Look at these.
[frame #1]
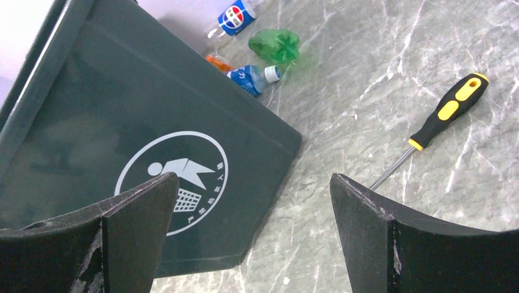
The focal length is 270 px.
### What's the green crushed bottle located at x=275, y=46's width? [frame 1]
5.9 centimetres.

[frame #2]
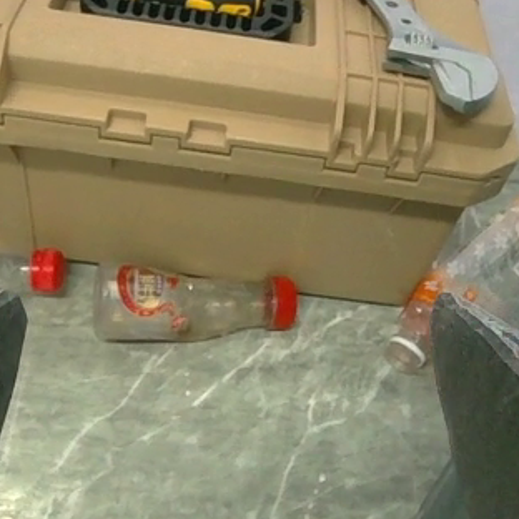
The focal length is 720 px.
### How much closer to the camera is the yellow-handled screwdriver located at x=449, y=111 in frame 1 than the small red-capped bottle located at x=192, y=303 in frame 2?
22.2 centimetres.

